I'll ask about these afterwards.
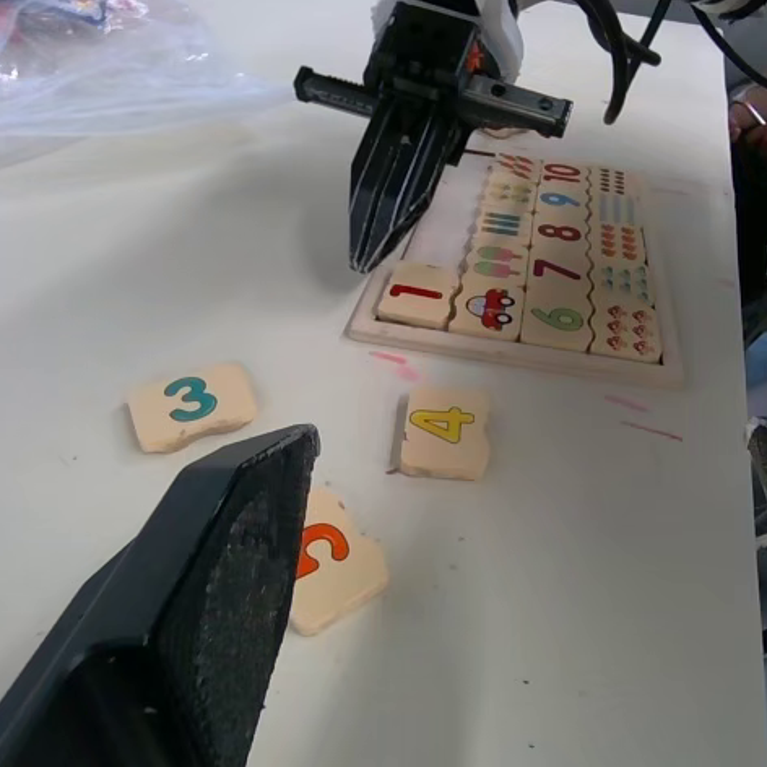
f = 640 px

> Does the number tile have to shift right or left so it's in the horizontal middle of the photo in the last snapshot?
Right.
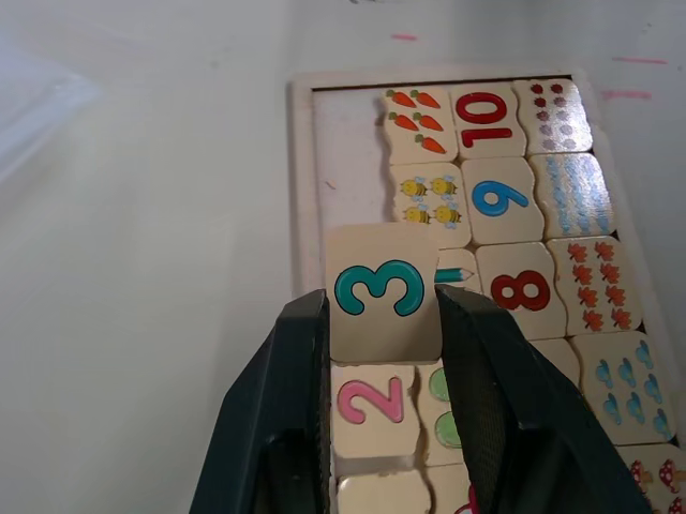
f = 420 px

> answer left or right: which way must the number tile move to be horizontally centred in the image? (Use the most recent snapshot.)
Left.
